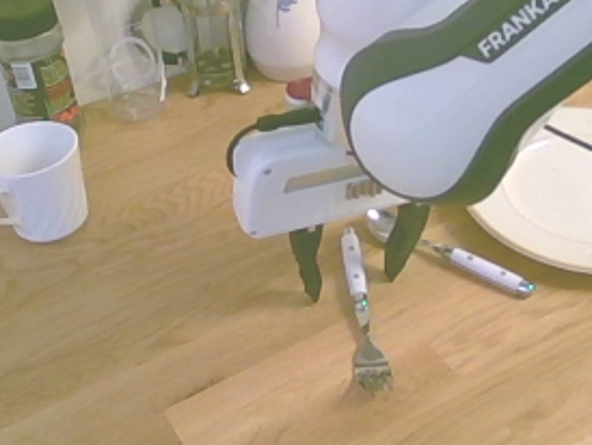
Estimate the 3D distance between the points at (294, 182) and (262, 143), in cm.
3.8
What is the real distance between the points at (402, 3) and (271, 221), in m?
0.192
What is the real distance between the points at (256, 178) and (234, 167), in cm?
1.8
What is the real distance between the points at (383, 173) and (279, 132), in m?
0.154
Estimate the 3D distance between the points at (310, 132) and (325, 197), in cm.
5.3
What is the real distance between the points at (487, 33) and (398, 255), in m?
0.356
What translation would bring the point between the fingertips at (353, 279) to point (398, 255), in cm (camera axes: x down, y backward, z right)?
-2.0, 0.5, 3.8
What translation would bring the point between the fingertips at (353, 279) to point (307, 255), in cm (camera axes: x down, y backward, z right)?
-2.6, 6.0, -3.4
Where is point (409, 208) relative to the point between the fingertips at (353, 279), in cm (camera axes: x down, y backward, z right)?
-6.2, 4.6, 4.4
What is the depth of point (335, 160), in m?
0.589
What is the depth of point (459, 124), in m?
0.400
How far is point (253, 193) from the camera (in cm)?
57.7
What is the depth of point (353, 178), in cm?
60.6
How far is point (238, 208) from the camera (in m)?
0.596
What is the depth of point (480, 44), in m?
0.380
